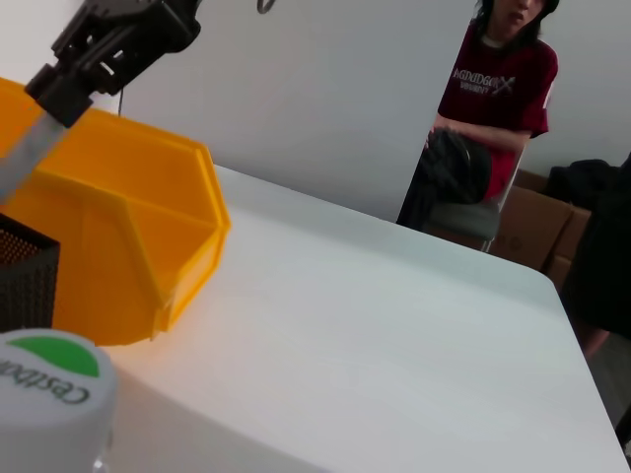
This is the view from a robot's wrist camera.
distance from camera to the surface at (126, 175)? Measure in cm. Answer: Looks like 47.0 cm.
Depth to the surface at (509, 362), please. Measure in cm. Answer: It's roughly 53.6 cm from the lens.
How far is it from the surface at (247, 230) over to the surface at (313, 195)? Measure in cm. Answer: Straight line: 20.9 cm.
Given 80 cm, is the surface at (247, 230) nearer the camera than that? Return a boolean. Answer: True
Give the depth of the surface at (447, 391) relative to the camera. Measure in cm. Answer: Around 46.9 cm.
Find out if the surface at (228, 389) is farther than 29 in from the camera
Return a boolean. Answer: False
